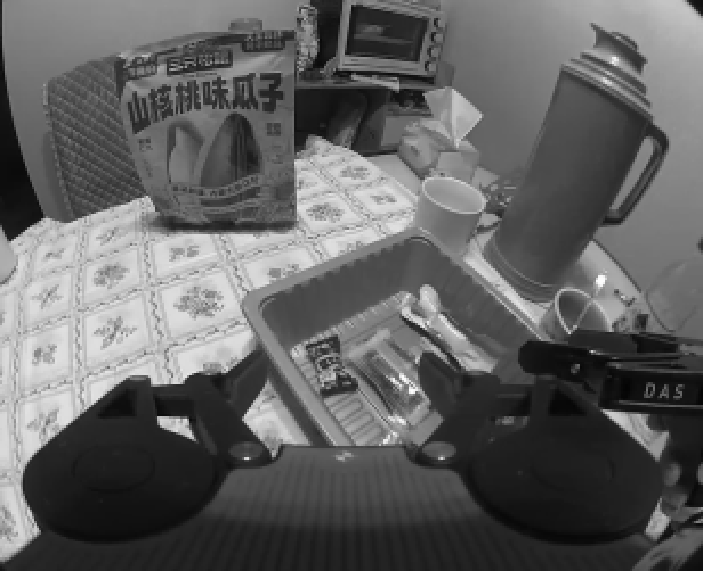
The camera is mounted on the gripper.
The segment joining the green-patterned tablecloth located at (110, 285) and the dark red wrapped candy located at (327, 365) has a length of 272 millimetres.
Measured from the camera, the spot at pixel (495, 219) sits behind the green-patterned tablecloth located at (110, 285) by 168 millimetres.
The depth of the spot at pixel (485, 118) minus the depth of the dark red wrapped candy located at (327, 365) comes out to 747 millimetres.
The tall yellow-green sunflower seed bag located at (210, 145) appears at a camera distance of 305 millimetres.
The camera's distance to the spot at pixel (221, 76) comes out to 255 millimetres.
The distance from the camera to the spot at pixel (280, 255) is 383 millimetres.
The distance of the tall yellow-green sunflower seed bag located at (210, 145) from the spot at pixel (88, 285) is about 225 millimetres.
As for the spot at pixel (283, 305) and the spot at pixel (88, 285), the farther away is the spot at pixel (88, 285).
